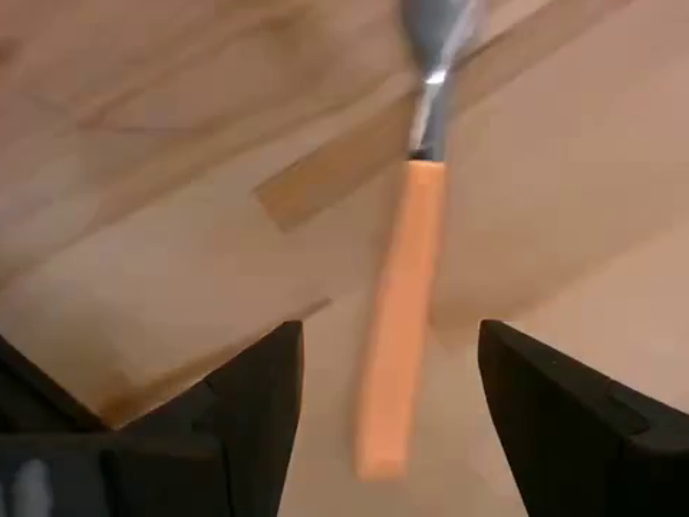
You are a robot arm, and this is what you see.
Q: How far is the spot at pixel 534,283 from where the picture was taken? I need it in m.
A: 0.163 m.
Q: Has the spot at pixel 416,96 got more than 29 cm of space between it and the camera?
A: No.
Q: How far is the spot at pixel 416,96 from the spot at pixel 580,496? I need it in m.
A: 0.102 m.
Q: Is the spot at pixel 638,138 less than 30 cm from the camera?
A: Yes.
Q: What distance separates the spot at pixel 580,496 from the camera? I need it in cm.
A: 6.7 cm.
